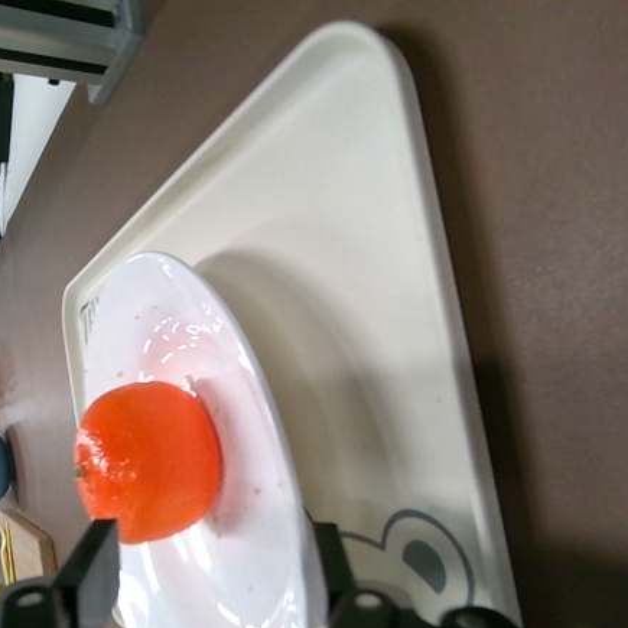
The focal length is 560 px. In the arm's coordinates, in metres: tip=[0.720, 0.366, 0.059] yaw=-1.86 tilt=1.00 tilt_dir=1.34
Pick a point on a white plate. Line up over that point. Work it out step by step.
White plate: pixel (223, 601)
Going straight down, the gripper lands at: (353, 504)
Gap right in the image ≈ -0.077 m
Gap up in the image ≈ -0.076 m
Image right, in the arm's axes = (cos(yaw), sin(yaw)) = (cos(-1.86), sin(-1.86)) = (-0.285, -0.958)
Image up, in the arm's axes = (-sin(yaw), cos(yaw)) = (0.958, -0.285)
Move = gap right × image right + gap up × image up = -0.077 × (-0.285, -0.958) + (-0.076) × (0.958, -0.285) = (-0.051, 0.095) m
Target = tip + move = (0.720, 0.366) + (-0.051, 0.095) = (0.669, 0.461) m
Length of the move = √((-0.051)² + 0.095²) = 0.108 m
Lined up before moving (within 0.02 m)? 0.108 ≥ 0.02, so no
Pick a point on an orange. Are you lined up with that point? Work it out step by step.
Orange: pixel (149, 452)
Going straight down, the gripper lands at: (353, 504)
Gap right in the image ≈ -0.078 m
Gap up in the image ≈ 0.005 m
Image right, in the arm's axes = (cos(yaw), sin(yaw)) = (cos(-1.86), sin(-1.86)) = (-0.285, -0.958)
Image up, in the arm's axes = (-sin(yaw), cos(yaw)) = (0.958, -0.285)
Move = gap right × image right + gap up × image up = -0.078 × (-0.285, -0.958) + 0.005 × (0.958, -0.285) = (0.027, 0.073) m
Target = tip + move = (0.720, 0.366) + (0.027, 0.073) = (0.747, 0.439) m
Length of the move = √(0.027² + 0.073²) = 0.078 m
Lined up (within 0.02 m)? 0.078 ≥ 0.02, so no
